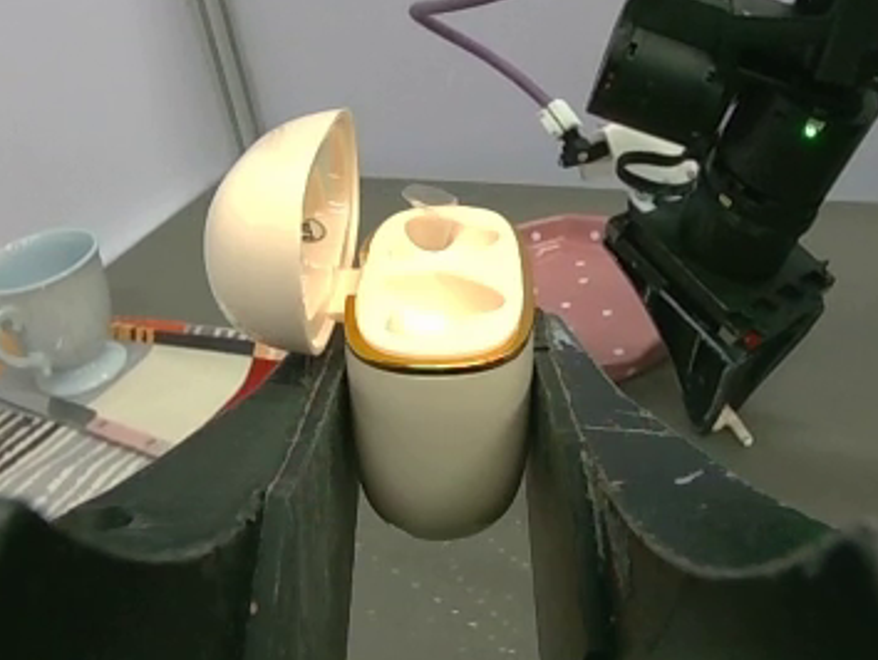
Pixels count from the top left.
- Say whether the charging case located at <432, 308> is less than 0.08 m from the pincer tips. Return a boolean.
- True
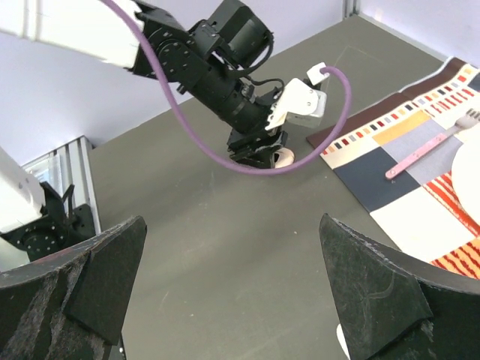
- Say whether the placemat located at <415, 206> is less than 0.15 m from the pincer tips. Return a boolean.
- False
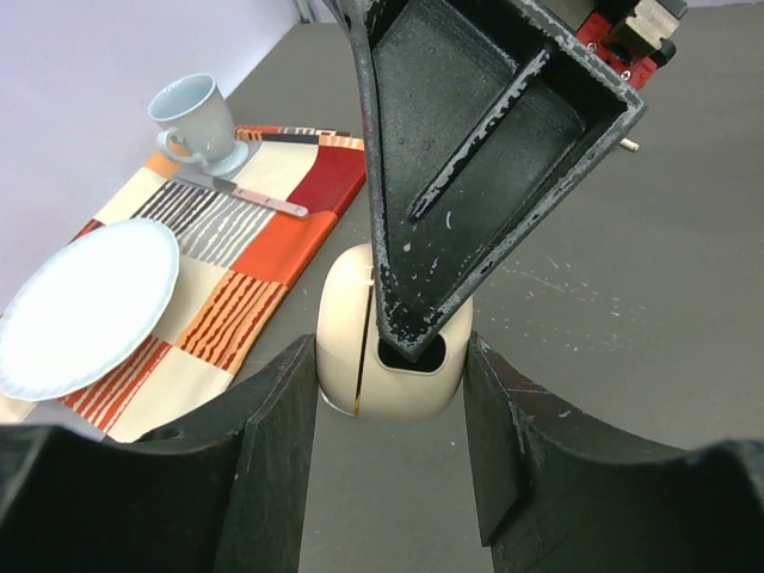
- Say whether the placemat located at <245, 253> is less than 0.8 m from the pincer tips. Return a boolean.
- True
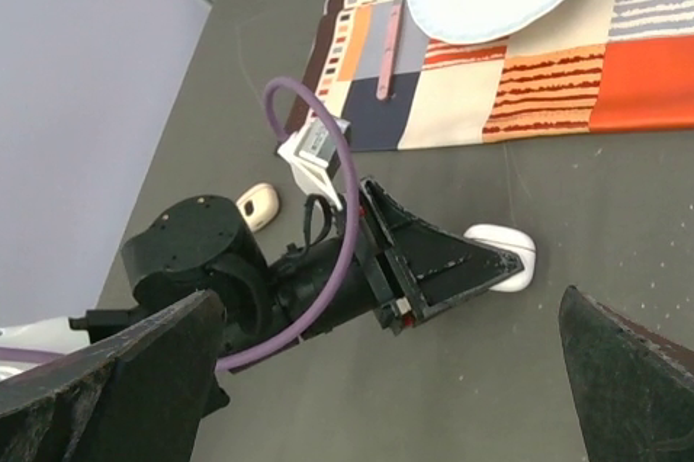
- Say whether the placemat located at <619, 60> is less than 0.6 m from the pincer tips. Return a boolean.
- True
